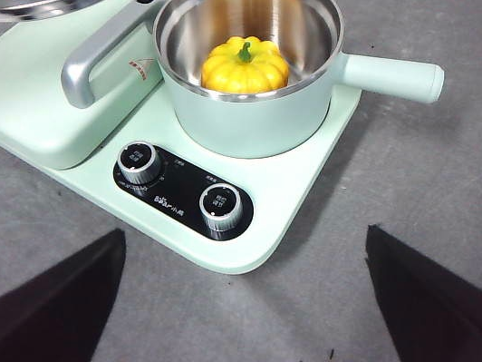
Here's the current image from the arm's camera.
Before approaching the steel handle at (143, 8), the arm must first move 3.7 inches left and 2.0 inches up.
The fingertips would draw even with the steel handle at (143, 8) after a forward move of 11.6 inches.
